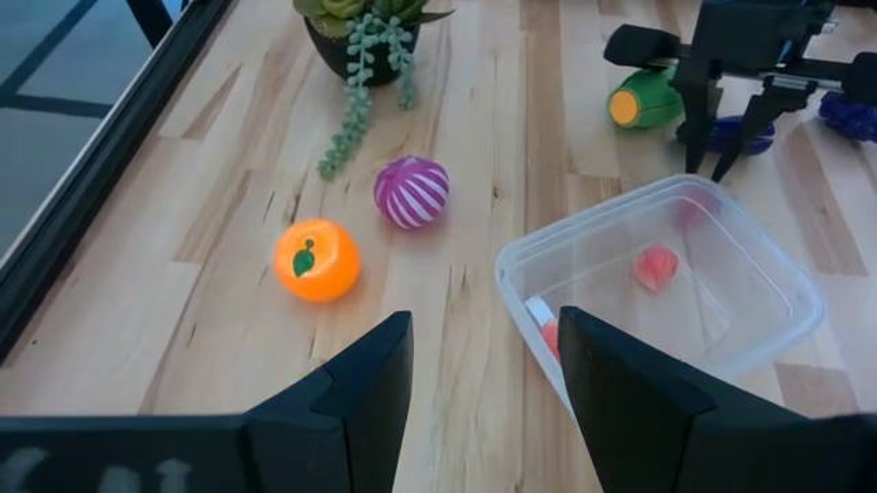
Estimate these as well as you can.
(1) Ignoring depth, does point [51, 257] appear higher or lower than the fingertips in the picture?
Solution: higher
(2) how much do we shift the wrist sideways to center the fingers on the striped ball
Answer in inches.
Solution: left 1.2
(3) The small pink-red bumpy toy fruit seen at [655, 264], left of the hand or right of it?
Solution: right
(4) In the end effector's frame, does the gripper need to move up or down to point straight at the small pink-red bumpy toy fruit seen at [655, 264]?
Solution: down
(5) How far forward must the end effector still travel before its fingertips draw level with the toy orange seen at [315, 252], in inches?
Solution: 6.3
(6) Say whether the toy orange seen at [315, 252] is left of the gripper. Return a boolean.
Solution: true
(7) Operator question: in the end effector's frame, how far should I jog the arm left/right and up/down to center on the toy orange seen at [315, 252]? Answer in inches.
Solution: left 3.5, down 1.5
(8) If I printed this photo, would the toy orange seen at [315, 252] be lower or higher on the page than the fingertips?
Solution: higher
